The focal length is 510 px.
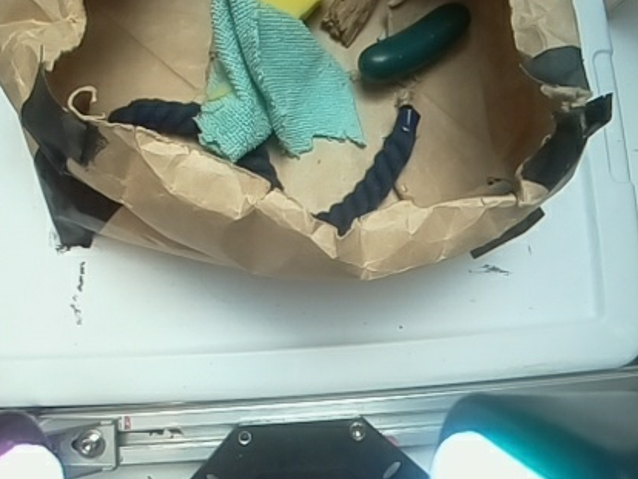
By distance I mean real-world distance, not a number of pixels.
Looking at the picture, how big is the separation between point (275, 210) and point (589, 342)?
22.3cm

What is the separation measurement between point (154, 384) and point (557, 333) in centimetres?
23.0

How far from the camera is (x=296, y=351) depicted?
0.282 meters

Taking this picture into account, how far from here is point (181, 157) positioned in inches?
7.09

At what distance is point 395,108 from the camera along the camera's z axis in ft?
1.009

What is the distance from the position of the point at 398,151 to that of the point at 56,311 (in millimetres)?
212

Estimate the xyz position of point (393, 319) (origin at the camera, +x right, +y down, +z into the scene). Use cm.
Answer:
(4.2, 4.5, 29.2)

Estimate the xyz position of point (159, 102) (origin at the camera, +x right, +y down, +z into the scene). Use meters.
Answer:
(-0.088, -0.077, 0.277)

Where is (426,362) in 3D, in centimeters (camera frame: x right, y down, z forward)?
(6.0, 6.9, 29.2)

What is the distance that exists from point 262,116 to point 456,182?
11.7cm

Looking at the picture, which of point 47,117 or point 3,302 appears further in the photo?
point 3,302

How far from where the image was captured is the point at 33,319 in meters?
0.264

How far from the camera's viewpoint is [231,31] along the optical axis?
0.249 metres

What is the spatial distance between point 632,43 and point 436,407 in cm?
25.6

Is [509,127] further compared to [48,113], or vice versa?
[509,127]

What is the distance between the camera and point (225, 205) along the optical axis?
0.592 feet

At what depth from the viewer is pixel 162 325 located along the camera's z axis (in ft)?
0.898

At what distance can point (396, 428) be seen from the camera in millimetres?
291

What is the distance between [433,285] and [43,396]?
0.752ft

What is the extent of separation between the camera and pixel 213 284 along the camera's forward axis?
0.280 metres

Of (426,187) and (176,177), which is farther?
(426,187)
